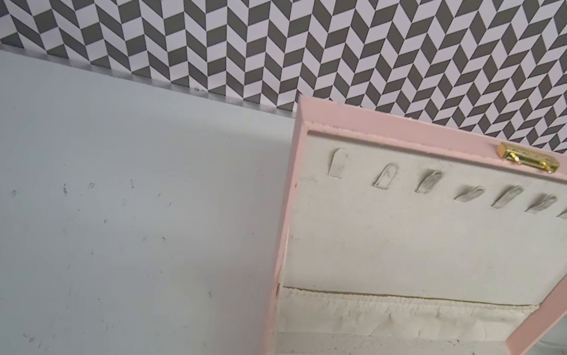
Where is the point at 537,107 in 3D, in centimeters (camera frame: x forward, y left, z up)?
(51.5, -39.4, 10.1)

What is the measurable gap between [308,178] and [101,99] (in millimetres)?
415

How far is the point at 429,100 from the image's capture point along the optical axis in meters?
0.52

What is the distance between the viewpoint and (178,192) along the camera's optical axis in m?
0.43

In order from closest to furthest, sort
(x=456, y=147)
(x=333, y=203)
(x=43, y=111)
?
(x=456, y=147) → (x=333, y=203) → (x=43, y=111)

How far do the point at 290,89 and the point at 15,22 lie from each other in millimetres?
342

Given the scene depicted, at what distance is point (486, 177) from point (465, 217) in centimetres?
3.0

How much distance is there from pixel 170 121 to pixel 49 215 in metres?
0.19

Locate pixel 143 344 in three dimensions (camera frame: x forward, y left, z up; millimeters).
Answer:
(305, 125, -143)

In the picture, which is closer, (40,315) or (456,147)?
(456,147)

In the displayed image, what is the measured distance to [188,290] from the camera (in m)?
0.34

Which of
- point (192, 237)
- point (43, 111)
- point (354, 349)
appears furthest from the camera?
point (43, 111)

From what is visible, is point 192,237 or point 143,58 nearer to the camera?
point 192,237

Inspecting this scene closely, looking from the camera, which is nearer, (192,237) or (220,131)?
(192,237)

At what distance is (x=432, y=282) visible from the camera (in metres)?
0.24

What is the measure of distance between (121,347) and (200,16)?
371 mm

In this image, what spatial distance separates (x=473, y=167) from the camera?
0.18 metres

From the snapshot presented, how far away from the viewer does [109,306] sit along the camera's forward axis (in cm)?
32.3

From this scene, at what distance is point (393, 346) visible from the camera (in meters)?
0.27

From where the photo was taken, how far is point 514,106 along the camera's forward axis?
518 millimetres

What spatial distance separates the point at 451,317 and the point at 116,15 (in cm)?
50.0

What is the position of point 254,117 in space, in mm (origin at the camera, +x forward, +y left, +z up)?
(554, 38, 78)

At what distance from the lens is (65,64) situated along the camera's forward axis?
21.26 inches
